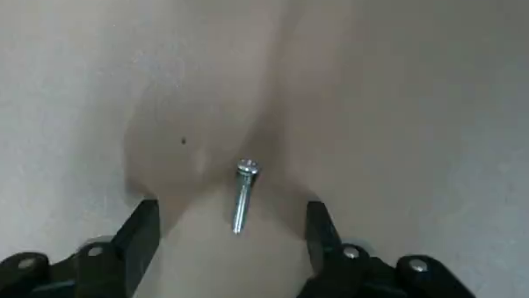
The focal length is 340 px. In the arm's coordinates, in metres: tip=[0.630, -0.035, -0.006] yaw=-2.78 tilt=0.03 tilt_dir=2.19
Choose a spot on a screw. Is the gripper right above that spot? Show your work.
Screw: pixel (243, 196)
Where the gripper would land: (233, 213)
Offset right in the picture ≈ 0.004 m
Offset up in the picture ≈ 0.010 m
Picture right, in the arm's axes = (cos(yaw), sin(yaw)) = (cos(-2.78), sin(-2.78)) = (-0.935, -0.354)
Picture up, in the arm's axes = (-sin(yaw), cos(yaw)) = (0.354, -0.935)
Move = offset right · picture right + offset up · picture up = 0.004 · (-0.935, -0.354) + 0.010 · (0.354, -0.935) = (0.000, -0.011) m
Target = tip + move = (0.630, -0.035) + (0.000, -0.011) = (0.630, -0.046) m
Length of the move = √(0.000² + (-0.011)²) = 0.011 m
Lined up (within 0.02 m)? 0.011 < 0.02, so yes
